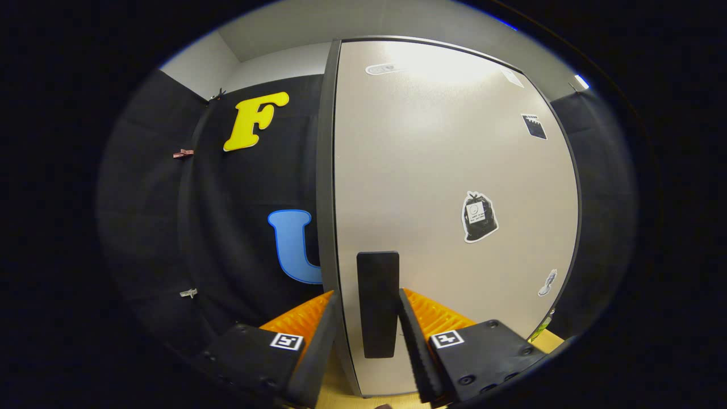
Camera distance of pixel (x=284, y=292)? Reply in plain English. Around 615 mm.
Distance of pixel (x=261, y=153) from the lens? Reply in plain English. Somewhere near 590 mm.
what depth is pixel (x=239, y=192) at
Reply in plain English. The depth is 579 mm.
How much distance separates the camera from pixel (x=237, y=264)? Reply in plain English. Looks like 572 mm.
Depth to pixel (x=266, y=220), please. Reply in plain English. That's 605 mm.
